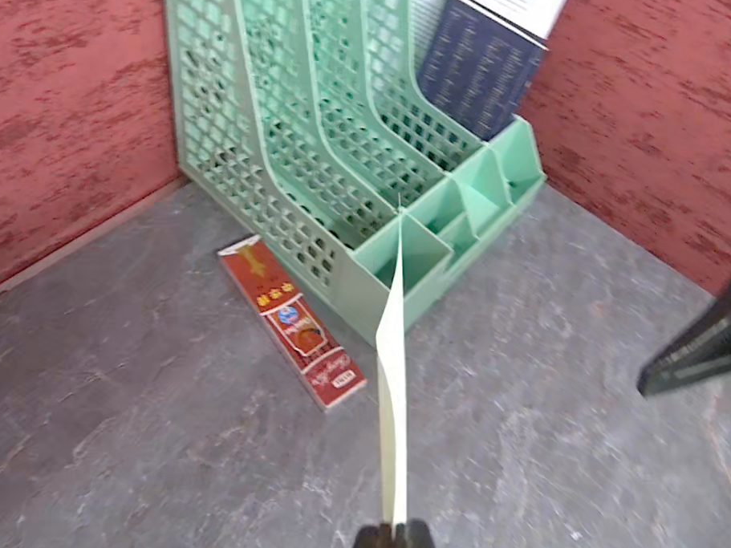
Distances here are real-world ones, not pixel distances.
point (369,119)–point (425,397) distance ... 309 mm.
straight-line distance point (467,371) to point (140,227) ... 370 mm.
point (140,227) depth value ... 583 mm.
